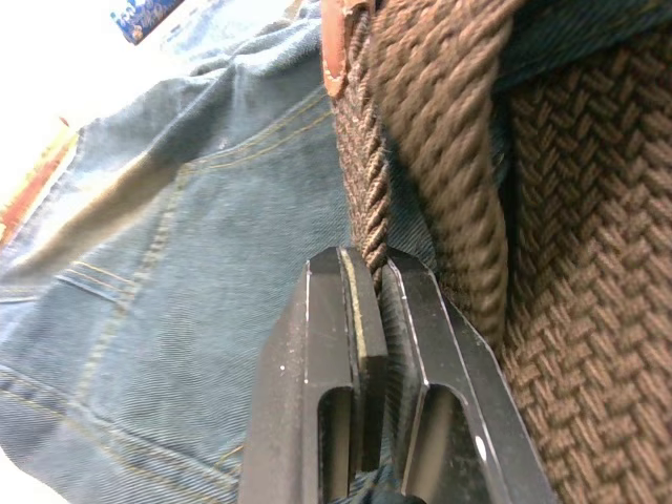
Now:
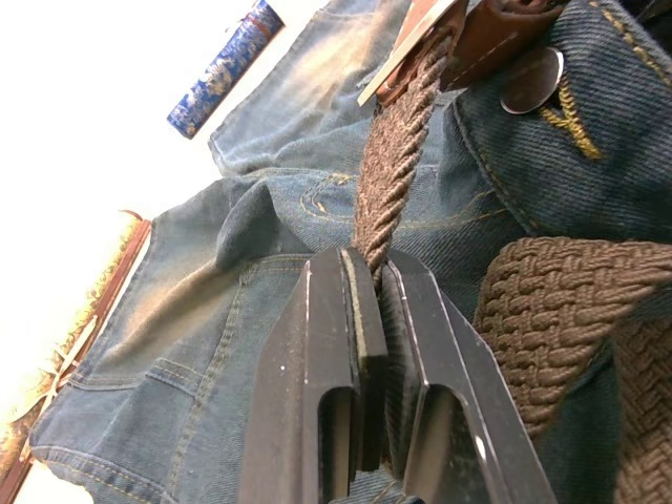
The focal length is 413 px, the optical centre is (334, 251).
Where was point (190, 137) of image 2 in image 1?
[136, 42]
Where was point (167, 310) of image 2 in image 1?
[90, 216]
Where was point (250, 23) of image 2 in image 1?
out of view
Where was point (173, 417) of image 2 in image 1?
[88, 323]
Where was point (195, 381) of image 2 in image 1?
[118, 287]
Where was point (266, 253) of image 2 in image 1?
[207, 152]
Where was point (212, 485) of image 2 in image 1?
[128, 389]
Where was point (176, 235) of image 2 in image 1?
[108, 143]
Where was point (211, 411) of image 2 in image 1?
[134, 314]
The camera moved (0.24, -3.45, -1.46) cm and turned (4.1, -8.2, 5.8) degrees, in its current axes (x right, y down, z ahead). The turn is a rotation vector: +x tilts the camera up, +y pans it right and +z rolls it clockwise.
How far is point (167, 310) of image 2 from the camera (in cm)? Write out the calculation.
Same point in image 1: (90, 216)
Lens distortion: small
Corrected for the turn = (90, 216) rotated by (-4.1, 8.2, -5.8) degrees = (164, 267)
Disparity in y = 267 - 310 = -43 px
Pixels from centre = 267 - 251 = 16 px
Depth = (focal length * move down - pixels from centre * move ahead) / disparity = (413 * (-3.45) - 16 * (-1.46)) / (-43) = (-1424.85 - (-23.36)) / (-43) = -1401.49 / (-43) = 32.6 cm
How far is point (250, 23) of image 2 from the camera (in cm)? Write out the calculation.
Same point in image 1: out of view, so can't triangulate
Depth ≈ 54.6 cm
